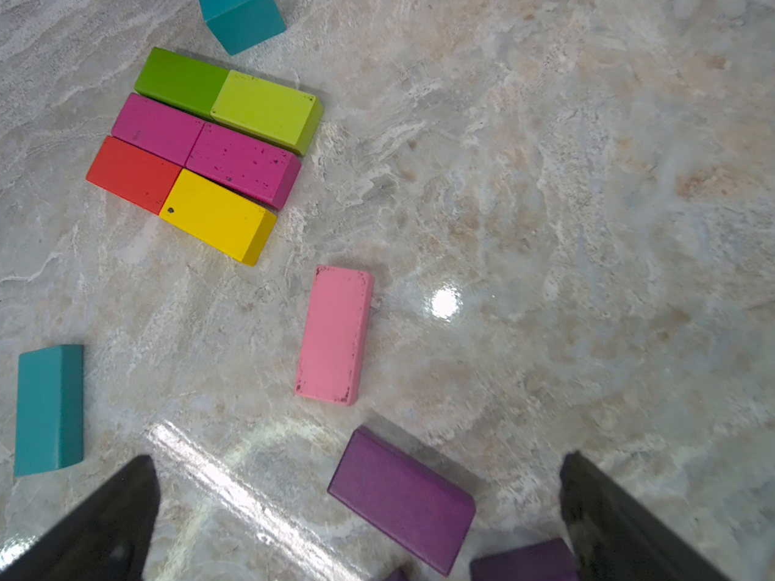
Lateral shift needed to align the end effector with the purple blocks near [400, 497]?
For the purple blocks near [400, 497]: 1.4 cm right.
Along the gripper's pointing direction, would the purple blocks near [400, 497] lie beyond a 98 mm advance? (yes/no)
no
